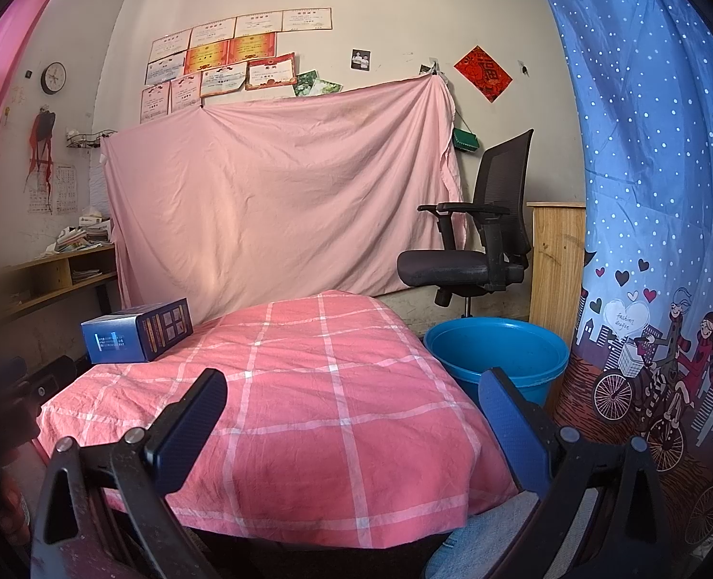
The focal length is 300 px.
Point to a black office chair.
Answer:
[474,242]

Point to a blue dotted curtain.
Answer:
(651, 175)

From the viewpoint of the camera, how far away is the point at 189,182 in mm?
1229

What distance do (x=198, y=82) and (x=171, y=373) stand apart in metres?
1.603

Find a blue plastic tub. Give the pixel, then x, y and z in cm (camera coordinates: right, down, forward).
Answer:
(497, 352), at (29.8, 13.4, 56.0)

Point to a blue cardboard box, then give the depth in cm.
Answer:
(136, 332), 34.3 cm

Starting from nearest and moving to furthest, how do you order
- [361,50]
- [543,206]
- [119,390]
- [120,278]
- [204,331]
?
1. [119,390]
2. [204,331]
3. [543,206]
4. [120,278]
5. [361,50]

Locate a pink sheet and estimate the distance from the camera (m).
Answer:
(277,188), 1.323 m

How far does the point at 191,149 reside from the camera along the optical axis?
1197 mm

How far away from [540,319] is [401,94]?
126.0 centimetres

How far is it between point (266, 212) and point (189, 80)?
37.51 inches

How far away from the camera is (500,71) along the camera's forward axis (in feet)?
4.375

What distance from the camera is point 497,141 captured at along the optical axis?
1.428 m

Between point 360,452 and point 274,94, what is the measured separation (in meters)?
1.581

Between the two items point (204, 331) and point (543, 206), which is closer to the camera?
point (204, 331)

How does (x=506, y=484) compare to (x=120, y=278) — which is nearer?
(x=506, y=484)

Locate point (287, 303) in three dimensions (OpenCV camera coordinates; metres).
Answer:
(-0.143, 0.028, 0.598)

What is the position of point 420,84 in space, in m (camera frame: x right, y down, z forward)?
(0.348, -1.097, 1.274)

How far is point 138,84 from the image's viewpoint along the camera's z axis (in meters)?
1.051

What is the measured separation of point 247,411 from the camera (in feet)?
0.887

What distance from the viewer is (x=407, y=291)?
5.047ft

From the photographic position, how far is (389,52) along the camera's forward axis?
1248 millimetres
